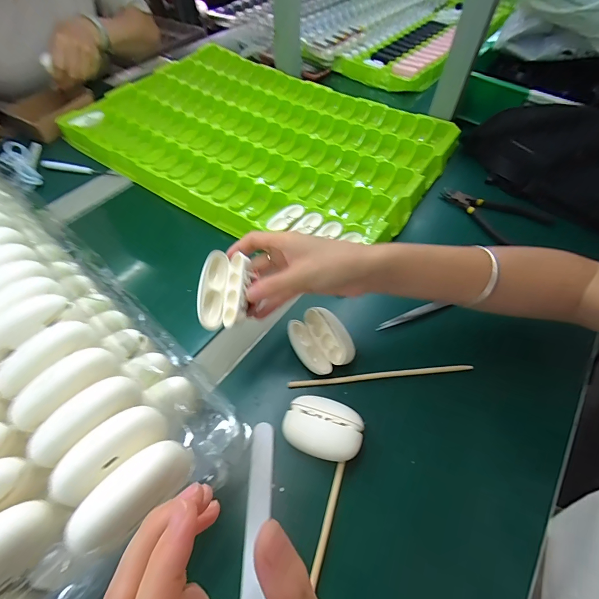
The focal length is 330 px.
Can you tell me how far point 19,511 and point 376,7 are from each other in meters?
1.23

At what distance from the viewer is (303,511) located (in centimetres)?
27.4

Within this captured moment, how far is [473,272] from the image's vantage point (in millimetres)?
291

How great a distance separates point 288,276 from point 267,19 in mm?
881

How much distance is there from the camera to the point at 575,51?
54.1cm

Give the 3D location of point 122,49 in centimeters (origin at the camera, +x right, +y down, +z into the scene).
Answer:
(-39.7, -56.1, 73.6)

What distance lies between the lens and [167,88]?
25.77 inches

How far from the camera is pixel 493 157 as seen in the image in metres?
0.53

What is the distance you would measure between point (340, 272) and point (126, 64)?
82.8 cm

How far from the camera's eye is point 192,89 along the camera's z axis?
2.094 feet

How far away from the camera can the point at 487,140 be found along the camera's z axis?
1.728 ft

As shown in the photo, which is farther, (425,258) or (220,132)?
(220,132)

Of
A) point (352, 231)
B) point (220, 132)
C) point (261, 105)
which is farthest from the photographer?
point (261, 105)

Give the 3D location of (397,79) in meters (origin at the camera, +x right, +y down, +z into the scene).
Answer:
(0.209, -0.470, 0.701)

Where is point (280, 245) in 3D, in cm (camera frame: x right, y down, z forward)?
(-1.7, -4.8, 29.1)

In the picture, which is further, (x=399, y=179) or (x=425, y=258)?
(x=399, y=179)

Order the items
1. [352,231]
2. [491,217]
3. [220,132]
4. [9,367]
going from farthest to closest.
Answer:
[220,132]
[491,217]
[352,231]
[9,367]

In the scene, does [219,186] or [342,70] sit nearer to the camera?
[219,186]

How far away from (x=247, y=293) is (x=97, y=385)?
0.12 meters

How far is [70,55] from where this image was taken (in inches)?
21.39

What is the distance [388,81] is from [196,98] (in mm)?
407

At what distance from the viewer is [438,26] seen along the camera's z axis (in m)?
0.88

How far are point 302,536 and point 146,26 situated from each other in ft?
3.23
